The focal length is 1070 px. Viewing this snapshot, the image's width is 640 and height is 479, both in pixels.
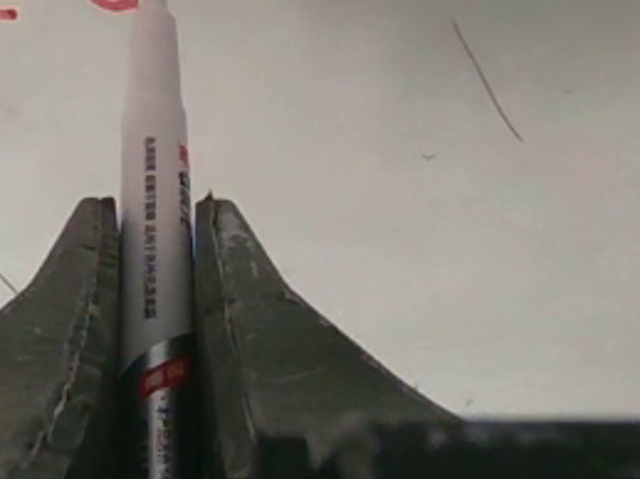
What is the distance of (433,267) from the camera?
0.262 meters

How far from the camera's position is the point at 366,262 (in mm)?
262

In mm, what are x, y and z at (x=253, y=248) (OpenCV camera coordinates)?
(-8, 1, 122)

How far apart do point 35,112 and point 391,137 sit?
0.081 m

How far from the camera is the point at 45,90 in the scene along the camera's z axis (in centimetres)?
23.4

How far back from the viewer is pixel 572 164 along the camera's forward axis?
0.236m

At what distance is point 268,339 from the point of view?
0.096 metres

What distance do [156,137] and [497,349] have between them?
15.1cm

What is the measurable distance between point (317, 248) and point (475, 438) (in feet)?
0.735

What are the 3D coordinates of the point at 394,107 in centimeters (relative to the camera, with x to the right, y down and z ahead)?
(1.5, -2.8, 22.9)

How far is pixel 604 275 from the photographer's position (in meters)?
0.258

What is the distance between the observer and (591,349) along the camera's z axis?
27.5 cm

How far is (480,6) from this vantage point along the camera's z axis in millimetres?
210

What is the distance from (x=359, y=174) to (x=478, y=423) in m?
0.207

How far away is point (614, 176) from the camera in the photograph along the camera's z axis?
9.34 inches

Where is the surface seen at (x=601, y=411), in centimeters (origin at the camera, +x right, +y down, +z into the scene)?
(7.0, 4.2, 29.0)

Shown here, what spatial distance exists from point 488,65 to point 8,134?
111 mm
